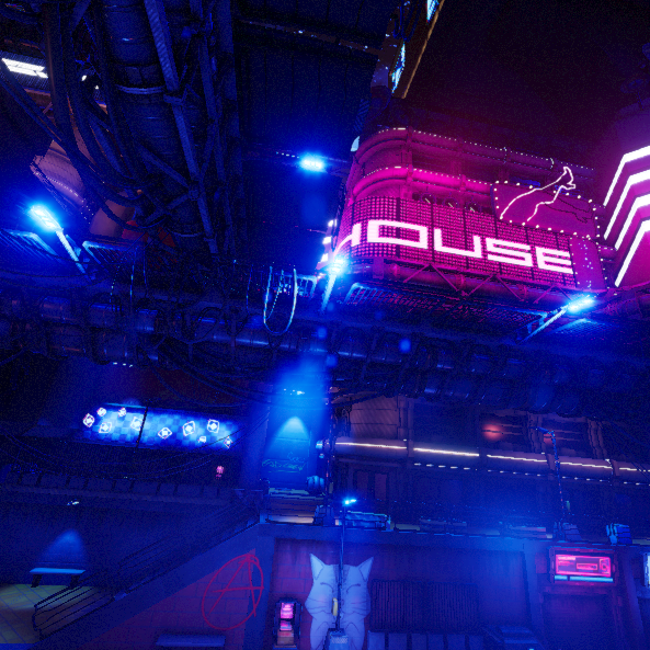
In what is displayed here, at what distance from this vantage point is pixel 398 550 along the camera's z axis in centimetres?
1651

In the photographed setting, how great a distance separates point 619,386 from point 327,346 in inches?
491

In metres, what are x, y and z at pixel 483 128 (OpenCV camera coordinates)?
(19.56, -24.18, 42.56)

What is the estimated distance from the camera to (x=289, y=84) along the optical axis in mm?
11501

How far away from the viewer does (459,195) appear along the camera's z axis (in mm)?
31882

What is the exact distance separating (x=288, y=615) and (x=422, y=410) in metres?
14.7

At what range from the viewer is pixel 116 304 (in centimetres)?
1174

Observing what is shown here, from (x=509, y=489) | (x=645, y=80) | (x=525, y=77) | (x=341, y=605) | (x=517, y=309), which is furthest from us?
(x=525, y=77)

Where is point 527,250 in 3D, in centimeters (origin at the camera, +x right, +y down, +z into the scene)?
(1695, -626, 2910)

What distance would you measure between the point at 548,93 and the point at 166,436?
6382cm

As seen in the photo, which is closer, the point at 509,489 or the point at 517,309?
the point at 517,309

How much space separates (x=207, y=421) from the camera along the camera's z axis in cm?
2867

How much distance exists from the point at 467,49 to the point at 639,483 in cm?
6128

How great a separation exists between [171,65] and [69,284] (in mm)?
7992

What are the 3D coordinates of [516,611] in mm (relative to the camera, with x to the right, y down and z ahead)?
(8897, 13246, 16511)

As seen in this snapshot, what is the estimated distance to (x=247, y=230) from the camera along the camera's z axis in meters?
18.8

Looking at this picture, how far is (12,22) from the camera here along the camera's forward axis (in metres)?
35.5

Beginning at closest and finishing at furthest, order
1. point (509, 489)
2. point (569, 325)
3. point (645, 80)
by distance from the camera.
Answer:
point (569, 325), point (509, 489), point (645, 80)

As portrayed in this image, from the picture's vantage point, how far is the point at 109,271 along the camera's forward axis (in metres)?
10.8

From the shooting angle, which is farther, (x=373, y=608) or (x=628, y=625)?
(x=628, y=625)

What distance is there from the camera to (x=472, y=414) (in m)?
25.3

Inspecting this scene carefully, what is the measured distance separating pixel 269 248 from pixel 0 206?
1608 cm

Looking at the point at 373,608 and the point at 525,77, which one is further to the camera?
the point at 525,77
